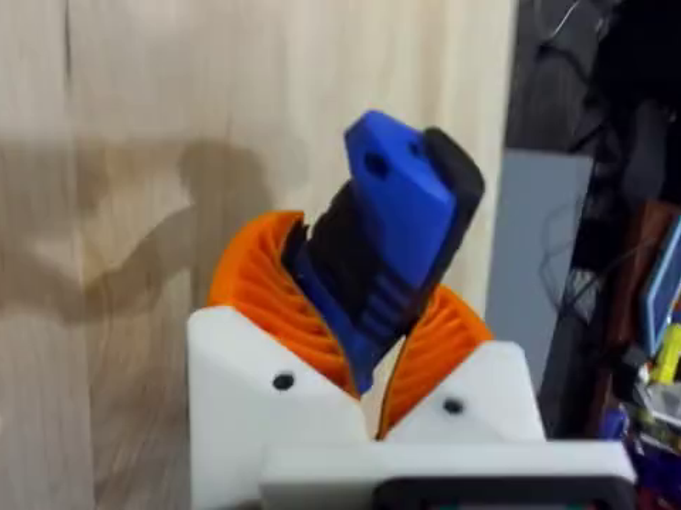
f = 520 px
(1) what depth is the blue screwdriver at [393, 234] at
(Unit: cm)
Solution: About 14.9 cm.
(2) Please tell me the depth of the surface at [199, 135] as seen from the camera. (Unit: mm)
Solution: About 238 mm.
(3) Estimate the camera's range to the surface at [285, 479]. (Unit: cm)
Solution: About 10.5 cm.
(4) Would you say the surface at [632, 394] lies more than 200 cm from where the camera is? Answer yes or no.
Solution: No.
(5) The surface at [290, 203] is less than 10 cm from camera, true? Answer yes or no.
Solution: No.
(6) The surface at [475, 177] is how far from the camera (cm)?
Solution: About 14.4 cm.
